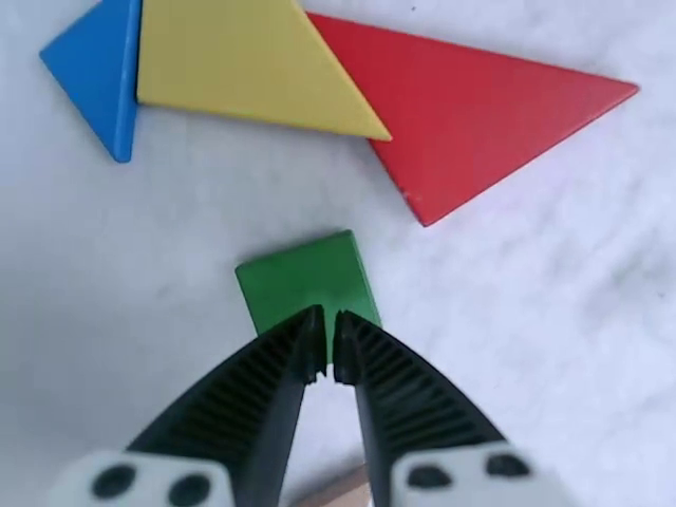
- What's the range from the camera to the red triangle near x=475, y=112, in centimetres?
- 12.7cm
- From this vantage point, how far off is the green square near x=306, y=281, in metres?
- 0.136m
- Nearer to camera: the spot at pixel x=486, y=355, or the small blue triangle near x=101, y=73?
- the small blue triangle near x=101, y=73
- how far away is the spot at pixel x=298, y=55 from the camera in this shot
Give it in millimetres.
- 121mm
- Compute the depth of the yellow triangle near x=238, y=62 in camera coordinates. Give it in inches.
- 4.8in
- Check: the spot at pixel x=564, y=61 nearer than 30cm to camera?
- yes
